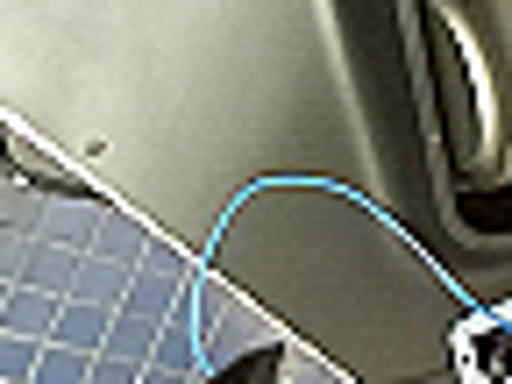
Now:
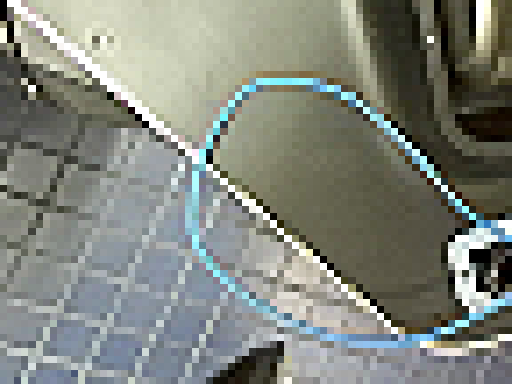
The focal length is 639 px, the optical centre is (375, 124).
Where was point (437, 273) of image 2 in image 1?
[439, 361]
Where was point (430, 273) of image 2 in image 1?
[433, 362]
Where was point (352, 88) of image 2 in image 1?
[349, 181]
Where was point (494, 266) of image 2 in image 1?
[495, 351]
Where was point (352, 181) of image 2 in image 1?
[353, 275]
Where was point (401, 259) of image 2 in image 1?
[404, 349]
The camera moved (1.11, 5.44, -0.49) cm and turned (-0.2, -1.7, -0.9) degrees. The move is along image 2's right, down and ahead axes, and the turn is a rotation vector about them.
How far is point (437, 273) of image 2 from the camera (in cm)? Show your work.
In image 1: (439, 361)
Lens distortion: small
Corrected for the turn = (439, 361) rotated by (0.2, 1.7, 0.9) degrees = (454, 360)
Parallax in y = 360 - 273 = 87 px
Pixels from centre = 360 - 124 = 236 px
Depth = (focal length * move down - pixels from centre * move ahead) / parallax = (639 * 5.44 - 236 * (-0.49)) / 87 = (3476.16 - (-115.64)) / 87 = 3591.8 / 87 = 41.3 cm
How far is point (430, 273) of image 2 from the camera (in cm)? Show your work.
In image 1: (433, 362)
Lens distortion: small
Corrected for the turn = (433, 362) rotated by (0.2, 1.7, 0.9) degrees = (448, 361)
Parallax in y = 361 - 273 = 88 px
Pixels from centre = 361 - 124 = 237 px
Depth = (focal length * move down - pixels from centre * move ahead) / parallax = (639 * 5.44 - 237 * (-0.49)) / 88 = (3476.16 - (-116.13)) / 88 = 3592.29 / 88 = 40.8 cm
